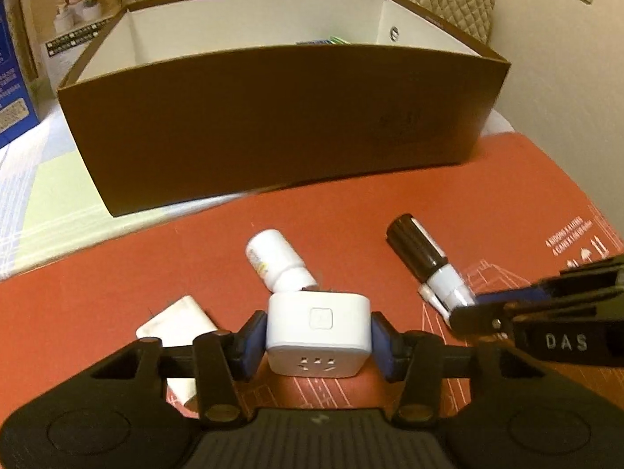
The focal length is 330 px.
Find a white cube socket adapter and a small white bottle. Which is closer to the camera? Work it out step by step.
White cube socket adapter: pixel (317, 333), depth ≈ 12.3 cm
Small white bottle: pixel (283, 271), depth ≈ 19.2 cm
Compare the depths: 12.3 < 19.2
Closer: white cube socket adapter
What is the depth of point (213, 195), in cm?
25.0
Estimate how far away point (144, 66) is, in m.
0.147
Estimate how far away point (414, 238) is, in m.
0.218
